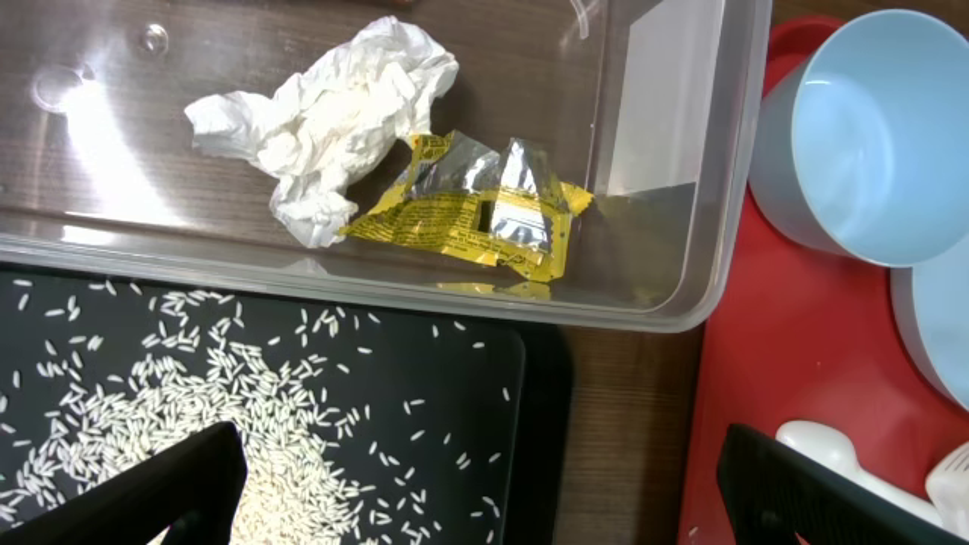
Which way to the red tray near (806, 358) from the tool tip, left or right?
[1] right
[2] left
1
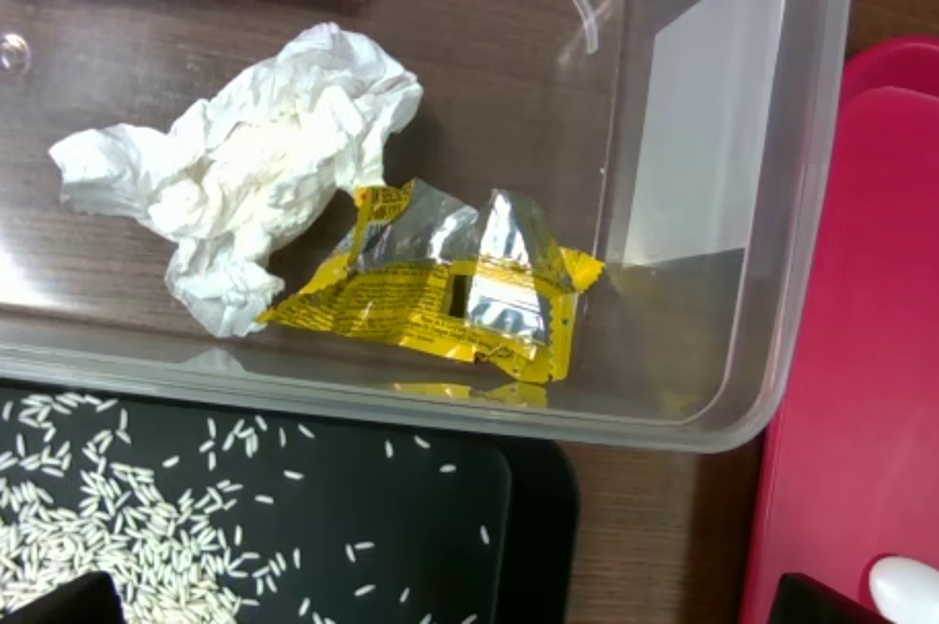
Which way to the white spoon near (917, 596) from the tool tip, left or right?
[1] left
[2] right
2
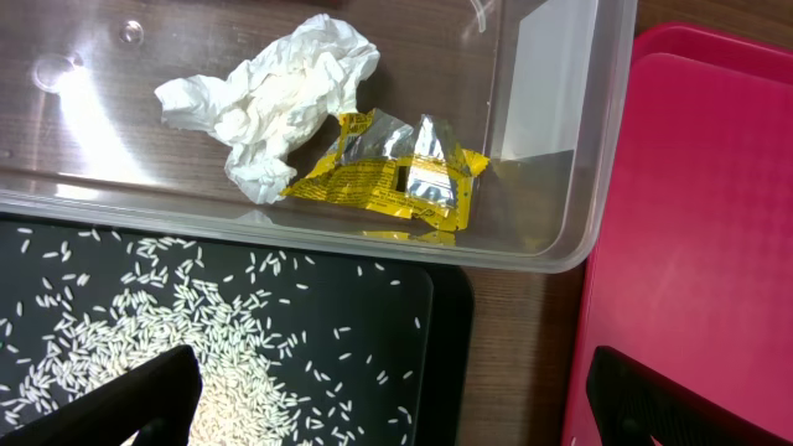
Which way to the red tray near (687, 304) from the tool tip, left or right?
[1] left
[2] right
2
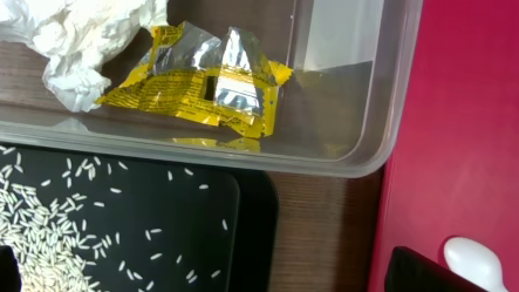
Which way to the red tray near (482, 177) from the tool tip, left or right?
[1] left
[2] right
2
